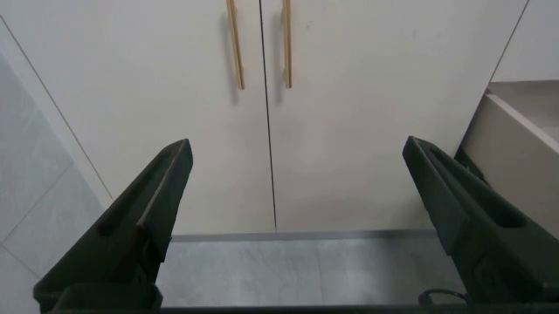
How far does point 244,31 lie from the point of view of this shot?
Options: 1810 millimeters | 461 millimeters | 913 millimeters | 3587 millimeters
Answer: 461 millimeters
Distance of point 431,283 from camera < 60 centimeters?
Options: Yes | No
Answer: No
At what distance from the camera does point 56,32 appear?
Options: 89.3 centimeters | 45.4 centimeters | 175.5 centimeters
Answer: 45.4 centimeters
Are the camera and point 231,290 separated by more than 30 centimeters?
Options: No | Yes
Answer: Yes
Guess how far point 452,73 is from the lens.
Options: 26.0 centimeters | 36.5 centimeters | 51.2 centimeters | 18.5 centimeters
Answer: 51.2 centimeters
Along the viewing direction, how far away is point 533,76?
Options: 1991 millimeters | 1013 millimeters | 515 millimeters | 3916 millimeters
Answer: 515 millimeters
